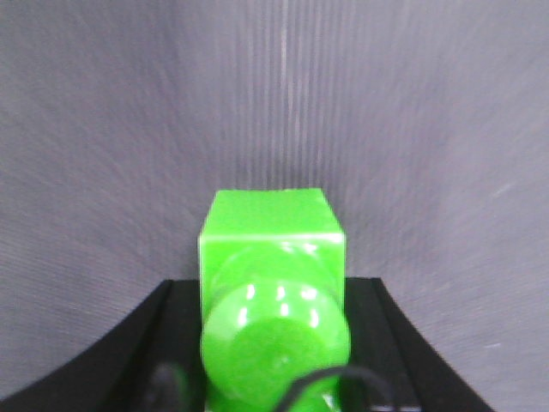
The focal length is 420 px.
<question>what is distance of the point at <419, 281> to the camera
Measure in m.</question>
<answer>0.136</answer>
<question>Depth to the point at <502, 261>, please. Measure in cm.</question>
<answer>13.4</answer>
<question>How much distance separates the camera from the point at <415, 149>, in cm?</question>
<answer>12.5</answer>
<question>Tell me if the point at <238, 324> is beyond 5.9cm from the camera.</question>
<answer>Yep.</answer>
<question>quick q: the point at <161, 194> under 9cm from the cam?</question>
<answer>Nope.</answer>
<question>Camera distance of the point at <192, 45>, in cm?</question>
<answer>11.5</answer>
